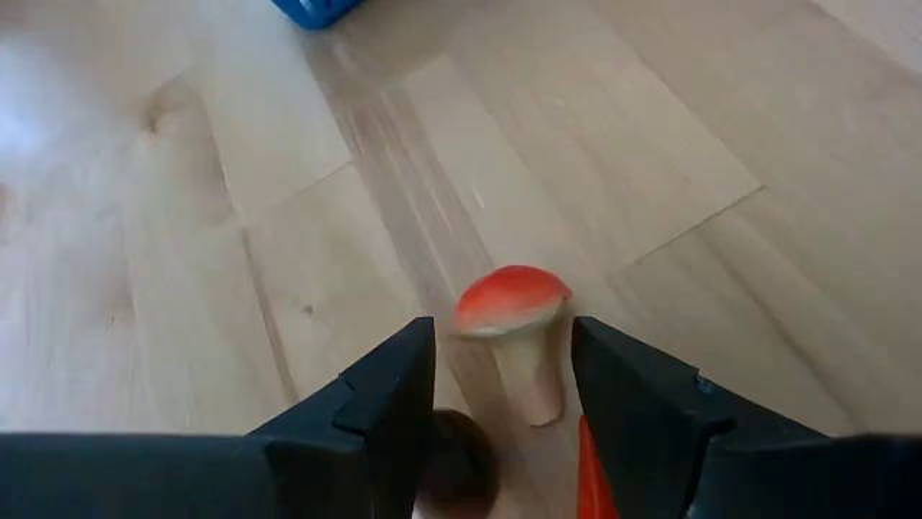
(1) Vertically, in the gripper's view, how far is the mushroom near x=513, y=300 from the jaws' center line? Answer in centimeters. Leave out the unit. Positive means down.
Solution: -1.1
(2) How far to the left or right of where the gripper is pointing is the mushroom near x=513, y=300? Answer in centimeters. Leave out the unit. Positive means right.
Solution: 0.1
